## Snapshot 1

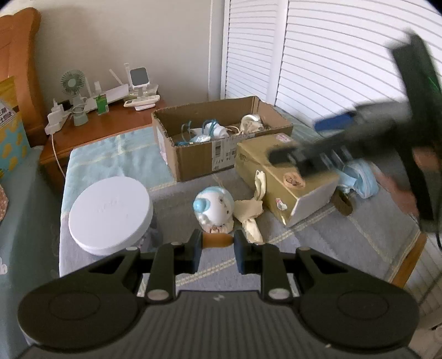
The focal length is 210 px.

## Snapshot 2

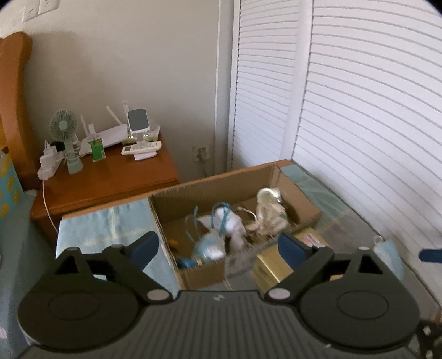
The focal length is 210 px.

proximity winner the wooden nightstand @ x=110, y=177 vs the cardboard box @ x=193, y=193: the cardboard box
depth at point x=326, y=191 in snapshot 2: 419 mm
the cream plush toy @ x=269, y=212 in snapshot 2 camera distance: 316 mm
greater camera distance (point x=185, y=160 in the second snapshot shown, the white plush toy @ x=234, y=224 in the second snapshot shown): point x=185, y=160 in the second snapshot shown
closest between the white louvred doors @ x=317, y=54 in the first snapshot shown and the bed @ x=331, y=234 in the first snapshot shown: the bed
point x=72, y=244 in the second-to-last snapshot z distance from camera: 225 mm
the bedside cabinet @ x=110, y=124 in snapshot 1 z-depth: 594 mm
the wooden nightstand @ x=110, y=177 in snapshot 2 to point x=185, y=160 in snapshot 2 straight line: 504 mm
